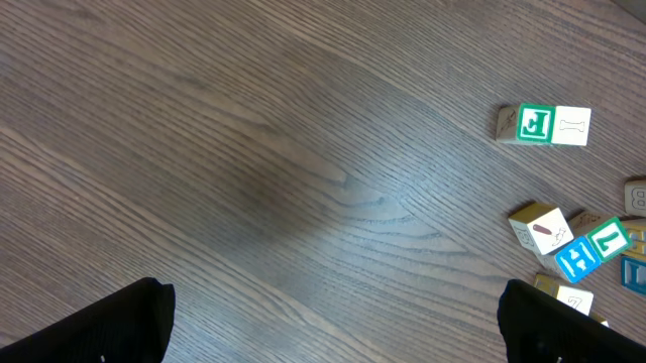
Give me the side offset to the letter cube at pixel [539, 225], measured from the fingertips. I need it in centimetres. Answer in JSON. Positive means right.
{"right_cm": 17.9}
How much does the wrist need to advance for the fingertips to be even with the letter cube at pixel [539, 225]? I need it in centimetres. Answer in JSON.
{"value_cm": 15.7}
